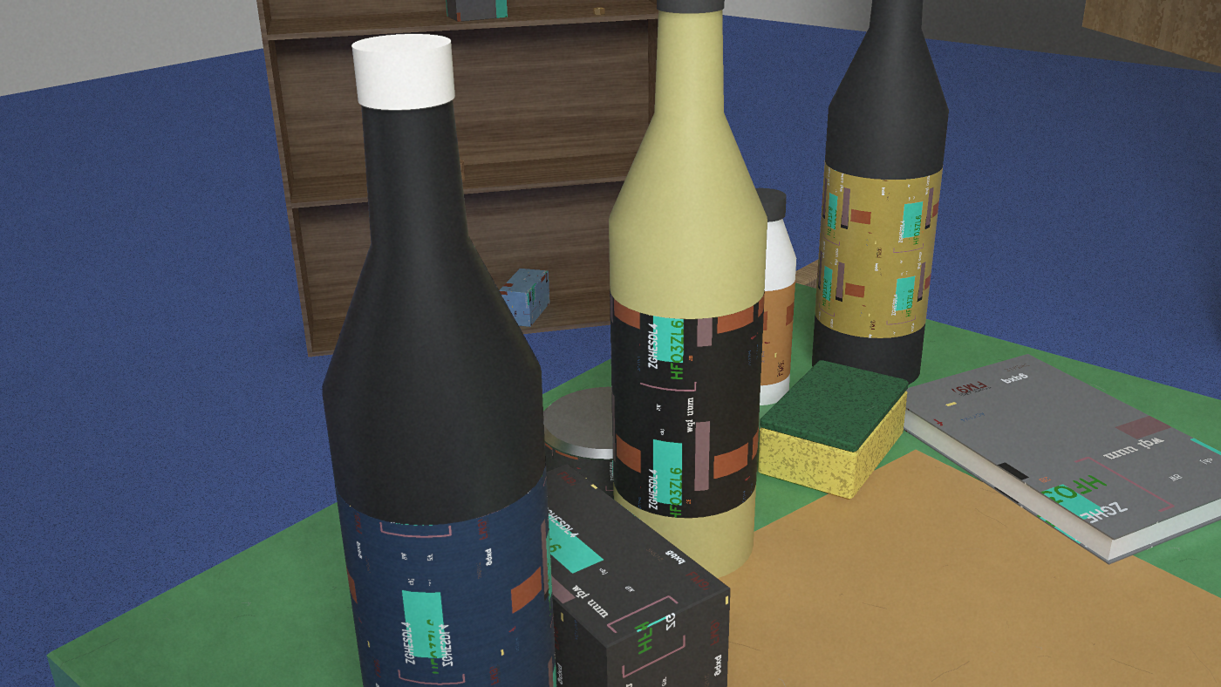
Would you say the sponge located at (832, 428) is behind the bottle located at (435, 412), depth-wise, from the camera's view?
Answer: Yes
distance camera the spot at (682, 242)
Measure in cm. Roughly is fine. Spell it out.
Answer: Fifty-one centimetres
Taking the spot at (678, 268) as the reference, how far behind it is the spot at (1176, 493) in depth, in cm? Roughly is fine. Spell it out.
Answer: Eleven centimetres
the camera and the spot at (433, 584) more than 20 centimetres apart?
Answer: Yes
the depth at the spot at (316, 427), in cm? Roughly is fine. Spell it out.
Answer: Two hundred centimetres
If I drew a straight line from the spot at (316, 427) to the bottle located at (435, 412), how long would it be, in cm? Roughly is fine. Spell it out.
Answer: One hundred seventy centimetres
